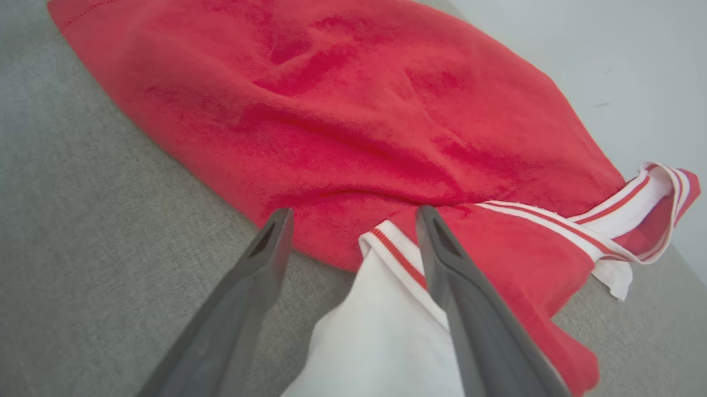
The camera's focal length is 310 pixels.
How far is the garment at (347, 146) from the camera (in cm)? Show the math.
Actual span: about 14.3 cm
Endpoints: (294, 245), (423, 5)
Span in pixels = sqrt((423 - 294)^2 + (245 - 5)^2) = 272 px
Depth = focal length * actual span / span in pixels = 310 * 14.3 / 272 = 16.3 cm
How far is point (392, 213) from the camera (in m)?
0.156
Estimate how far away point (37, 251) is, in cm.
12.8
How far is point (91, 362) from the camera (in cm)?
11.8
